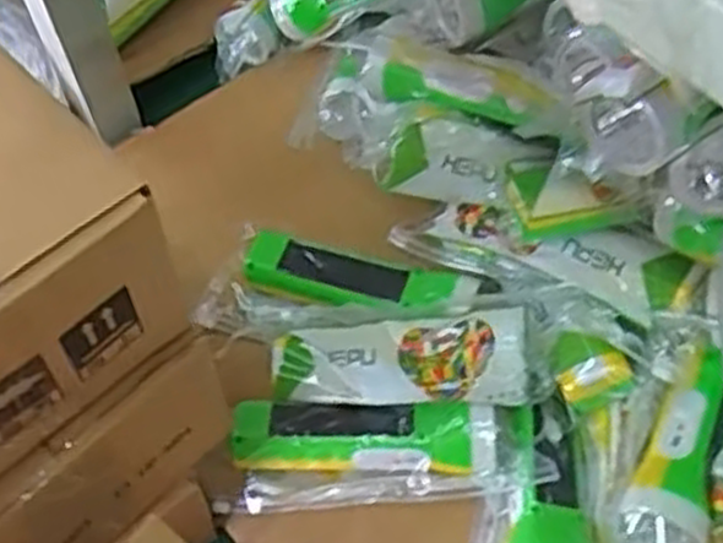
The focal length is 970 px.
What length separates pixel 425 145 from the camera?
0.623 m

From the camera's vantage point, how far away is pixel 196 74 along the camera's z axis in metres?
0.858

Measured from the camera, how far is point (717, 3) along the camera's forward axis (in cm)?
24.8

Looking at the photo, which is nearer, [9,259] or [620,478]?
[9,259]

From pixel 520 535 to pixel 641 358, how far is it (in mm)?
129

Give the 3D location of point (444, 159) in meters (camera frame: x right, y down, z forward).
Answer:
(0.053, -0.072, 0.628)

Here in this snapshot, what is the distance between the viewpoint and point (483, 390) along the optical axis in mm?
603

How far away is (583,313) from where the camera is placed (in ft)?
2.030

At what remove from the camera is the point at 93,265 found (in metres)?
0.373

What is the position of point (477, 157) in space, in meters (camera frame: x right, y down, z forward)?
(0.074, -0.073, 0.627)

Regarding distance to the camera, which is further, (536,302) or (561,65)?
(536,302)

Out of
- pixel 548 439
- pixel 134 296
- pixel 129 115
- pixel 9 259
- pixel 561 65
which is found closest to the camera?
pixel 9 259

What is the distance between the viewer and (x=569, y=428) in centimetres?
61.1

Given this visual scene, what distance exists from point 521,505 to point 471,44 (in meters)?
0.290

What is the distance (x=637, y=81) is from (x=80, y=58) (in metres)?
0.456

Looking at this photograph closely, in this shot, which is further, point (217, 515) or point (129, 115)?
point (129, 115)

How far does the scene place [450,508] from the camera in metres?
0.616

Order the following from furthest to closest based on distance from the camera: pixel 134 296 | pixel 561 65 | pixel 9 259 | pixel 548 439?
1. pixel 548 439
2. pixel 561 65
3. pixel 134 296
4. pixel 9 259

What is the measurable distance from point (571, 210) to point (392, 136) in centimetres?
12.5

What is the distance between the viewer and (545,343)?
62.9cm

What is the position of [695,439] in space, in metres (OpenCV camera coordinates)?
(0.192, 0.097, 0.567)

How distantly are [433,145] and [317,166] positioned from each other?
7.11 inches

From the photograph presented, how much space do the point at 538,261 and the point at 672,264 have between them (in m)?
0.081
